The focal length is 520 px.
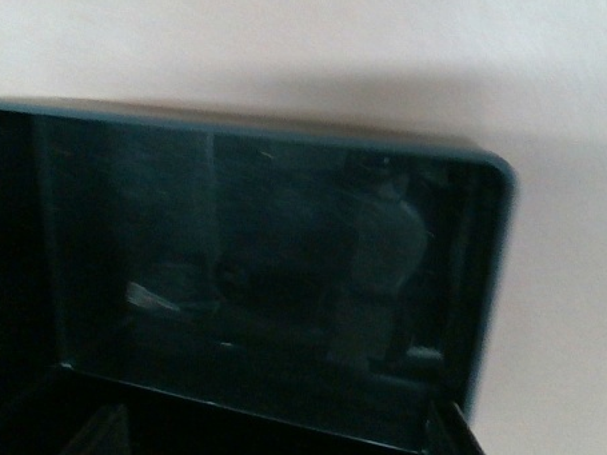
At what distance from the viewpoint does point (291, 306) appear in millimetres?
359

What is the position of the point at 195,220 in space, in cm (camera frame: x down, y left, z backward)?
(-0.5, 7.5, -36.2)

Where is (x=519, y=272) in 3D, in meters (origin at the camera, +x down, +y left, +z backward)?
(0.027, -0.130, -0.307)

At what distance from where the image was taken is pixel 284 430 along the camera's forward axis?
38.2 cm

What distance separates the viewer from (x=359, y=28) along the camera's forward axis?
11.54 inches

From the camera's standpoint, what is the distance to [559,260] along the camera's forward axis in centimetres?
29.8

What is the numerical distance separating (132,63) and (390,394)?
283mm

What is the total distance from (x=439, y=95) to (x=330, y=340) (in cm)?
17.8

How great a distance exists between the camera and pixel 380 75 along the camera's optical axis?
0.30m

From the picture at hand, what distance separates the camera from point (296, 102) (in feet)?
1.04

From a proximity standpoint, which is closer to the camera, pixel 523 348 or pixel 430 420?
pixel 430 420

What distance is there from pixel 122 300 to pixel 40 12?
8.40 inches

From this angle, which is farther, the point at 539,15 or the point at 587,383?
the point at 587,383

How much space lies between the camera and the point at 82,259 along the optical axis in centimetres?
40.4

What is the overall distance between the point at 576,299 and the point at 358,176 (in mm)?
149

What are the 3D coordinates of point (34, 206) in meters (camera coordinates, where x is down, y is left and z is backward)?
(-0.016, 0.202, -0.389)

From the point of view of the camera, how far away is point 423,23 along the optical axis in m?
0.28

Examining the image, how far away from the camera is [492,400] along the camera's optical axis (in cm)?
33.7

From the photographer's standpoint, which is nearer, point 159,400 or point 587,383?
point 587,383

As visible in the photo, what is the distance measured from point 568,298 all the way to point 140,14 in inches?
12.52

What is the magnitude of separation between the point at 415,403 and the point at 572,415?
0.325ft

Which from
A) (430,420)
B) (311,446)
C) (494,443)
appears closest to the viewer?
(430,420)

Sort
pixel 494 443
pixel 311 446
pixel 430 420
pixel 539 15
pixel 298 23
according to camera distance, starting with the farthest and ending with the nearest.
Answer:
pixel 311 446 → pixel 494 443 → pixel 298 23 → pixel 539 15 → pixel 430 420
